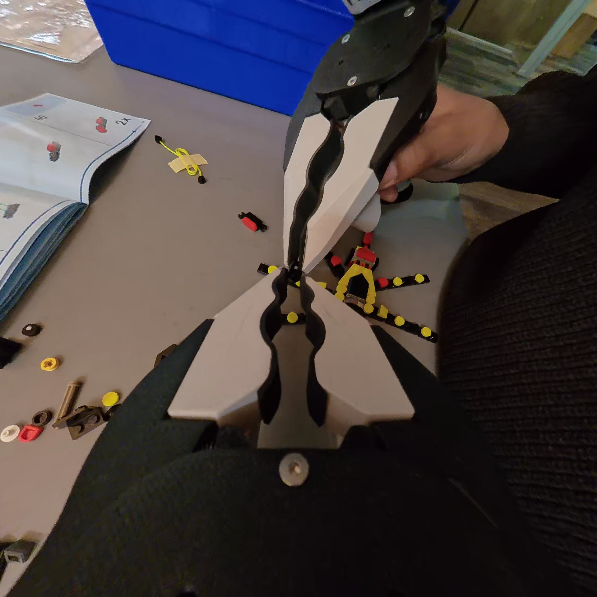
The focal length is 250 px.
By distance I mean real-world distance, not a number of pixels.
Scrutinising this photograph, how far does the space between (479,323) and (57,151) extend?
354mm

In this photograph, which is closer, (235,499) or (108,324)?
(235,499)

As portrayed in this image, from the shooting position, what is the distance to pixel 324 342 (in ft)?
0.284

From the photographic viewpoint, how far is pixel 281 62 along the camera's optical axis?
0.878 ft

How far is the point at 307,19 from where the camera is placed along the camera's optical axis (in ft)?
0.763

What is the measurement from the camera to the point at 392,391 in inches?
2.76

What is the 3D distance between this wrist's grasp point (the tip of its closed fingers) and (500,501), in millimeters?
123

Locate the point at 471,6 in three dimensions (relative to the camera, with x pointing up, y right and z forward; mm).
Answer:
(3226, 1913, 2769)

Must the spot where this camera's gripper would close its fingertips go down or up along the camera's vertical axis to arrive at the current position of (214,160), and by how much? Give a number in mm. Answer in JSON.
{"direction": "up", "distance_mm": 128}

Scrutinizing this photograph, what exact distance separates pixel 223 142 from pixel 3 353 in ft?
0.838

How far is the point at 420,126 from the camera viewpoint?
0.131m

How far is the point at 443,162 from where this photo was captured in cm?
18.9

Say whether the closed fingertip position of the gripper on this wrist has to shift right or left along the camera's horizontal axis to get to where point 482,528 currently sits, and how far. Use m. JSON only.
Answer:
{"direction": "right", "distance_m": 0.031}

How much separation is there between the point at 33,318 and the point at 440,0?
176.9 cm

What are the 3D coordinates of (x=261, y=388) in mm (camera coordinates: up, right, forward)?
(-25, -10, 70)

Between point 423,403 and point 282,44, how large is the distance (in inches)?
13.55

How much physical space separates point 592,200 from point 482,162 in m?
0.091

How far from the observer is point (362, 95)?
0.149 m

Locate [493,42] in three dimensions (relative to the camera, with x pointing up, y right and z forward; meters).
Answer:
(3.087, 2.353, 3.016)

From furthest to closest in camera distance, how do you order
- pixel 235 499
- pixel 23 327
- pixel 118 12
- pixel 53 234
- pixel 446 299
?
pixel 118 12 → pixel 446 299 → pixel 53 234 → pixel 23 327 → pixel 235 499

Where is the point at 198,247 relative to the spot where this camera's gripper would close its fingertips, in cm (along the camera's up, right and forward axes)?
(2.8, -8.4, 5.8)

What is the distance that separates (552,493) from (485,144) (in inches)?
9.09

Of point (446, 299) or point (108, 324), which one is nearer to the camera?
point (108, 324)

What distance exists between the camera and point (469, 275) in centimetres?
21.9

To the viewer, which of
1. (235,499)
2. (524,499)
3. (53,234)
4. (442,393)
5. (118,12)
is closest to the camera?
(235,499)

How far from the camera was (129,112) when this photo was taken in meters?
0.266
